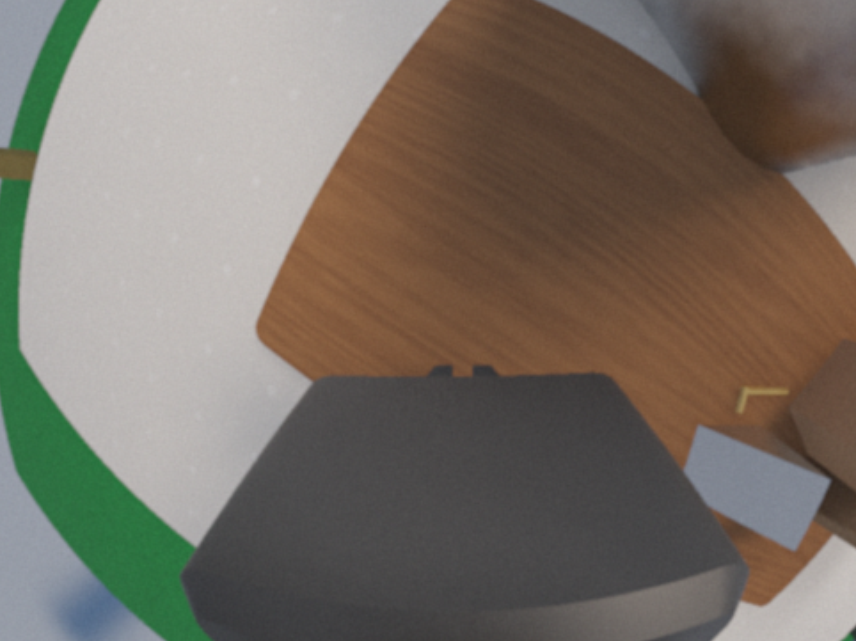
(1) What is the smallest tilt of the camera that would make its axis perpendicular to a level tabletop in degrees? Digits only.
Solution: 15
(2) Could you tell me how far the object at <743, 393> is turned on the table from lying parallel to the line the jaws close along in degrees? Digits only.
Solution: 5
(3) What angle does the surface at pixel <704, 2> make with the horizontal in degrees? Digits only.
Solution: 90
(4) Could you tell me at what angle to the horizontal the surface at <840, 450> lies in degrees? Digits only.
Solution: 90
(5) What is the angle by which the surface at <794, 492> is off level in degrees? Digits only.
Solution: 56
